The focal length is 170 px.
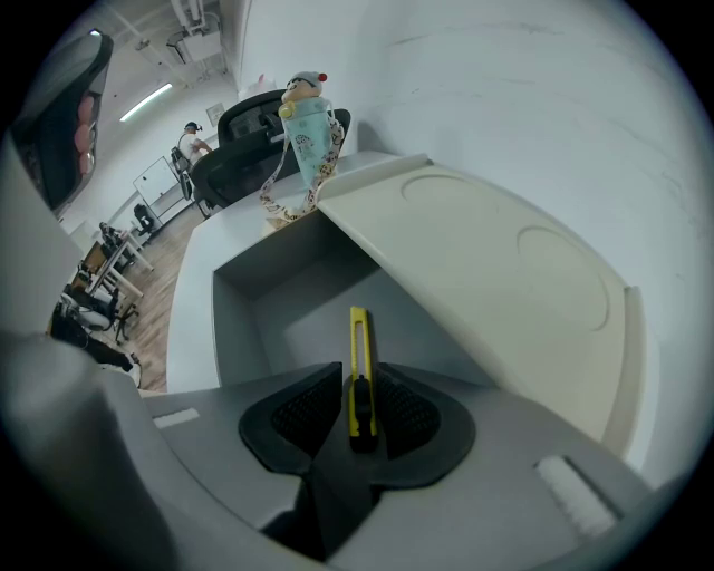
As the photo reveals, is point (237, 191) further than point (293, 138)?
Yes

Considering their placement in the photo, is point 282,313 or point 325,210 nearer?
point 325,210

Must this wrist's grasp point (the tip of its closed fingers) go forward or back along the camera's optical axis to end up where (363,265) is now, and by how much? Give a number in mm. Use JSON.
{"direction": "forward", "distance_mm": 57}

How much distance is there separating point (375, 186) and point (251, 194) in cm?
43.7

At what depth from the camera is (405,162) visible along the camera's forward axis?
0.142 meters

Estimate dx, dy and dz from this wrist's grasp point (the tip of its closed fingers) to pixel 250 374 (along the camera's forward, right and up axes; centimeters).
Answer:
(-1.5, -6.5, -0.8)

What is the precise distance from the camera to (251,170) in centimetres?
35.8

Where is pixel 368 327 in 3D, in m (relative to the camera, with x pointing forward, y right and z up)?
(0.128, 0.008, -0.035)

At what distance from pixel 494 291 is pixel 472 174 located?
1.127 feet

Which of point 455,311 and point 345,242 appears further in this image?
point 345,242

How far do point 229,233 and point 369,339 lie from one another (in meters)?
0.332

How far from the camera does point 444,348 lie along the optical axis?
0.110 metres

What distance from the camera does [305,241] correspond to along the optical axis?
5.92 inches

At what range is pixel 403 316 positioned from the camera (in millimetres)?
130

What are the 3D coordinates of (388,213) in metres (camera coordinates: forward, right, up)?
(0.107, 0.021, 0.047)

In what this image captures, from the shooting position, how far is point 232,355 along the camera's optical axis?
0.087 metres

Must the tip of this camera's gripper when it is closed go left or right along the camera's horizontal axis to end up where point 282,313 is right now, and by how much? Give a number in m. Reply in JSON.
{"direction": "left", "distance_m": 0.063}

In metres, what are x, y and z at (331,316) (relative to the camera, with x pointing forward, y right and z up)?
(0.139, -0.022, -0.029)

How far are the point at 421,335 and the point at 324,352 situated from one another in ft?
0.246

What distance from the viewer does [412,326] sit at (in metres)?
0.124

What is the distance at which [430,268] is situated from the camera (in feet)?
0.259

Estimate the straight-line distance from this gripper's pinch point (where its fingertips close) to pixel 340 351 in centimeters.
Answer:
1.5

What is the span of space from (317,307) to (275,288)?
5.7cm

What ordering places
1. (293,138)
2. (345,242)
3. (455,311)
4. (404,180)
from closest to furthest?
(455,311) < (404,180) < (345,242) < (293,138)

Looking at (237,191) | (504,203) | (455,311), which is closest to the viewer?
(455,311)

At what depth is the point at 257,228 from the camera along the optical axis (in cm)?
26.2

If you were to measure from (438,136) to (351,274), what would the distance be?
1.235 feet
